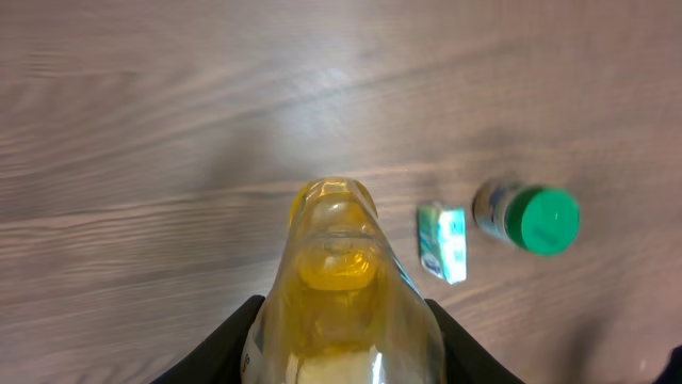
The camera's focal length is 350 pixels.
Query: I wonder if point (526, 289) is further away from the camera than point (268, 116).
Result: yes
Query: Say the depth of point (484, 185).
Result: I'd estimate 404 millimetres.
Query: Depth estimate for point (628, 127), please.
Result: 431 millimetres, roughly.
